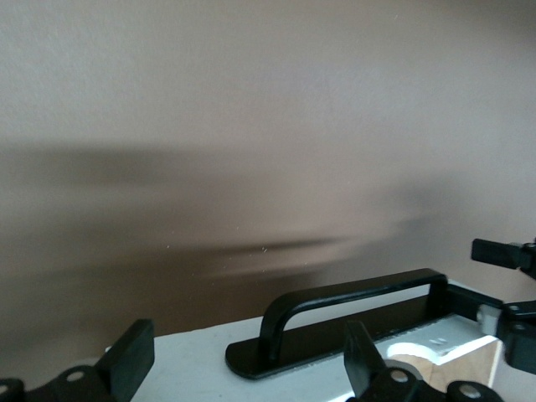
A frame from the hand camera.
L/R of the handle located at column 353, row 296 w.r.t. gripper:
Right.
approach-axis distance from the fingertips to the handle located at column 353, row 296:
40 mm.
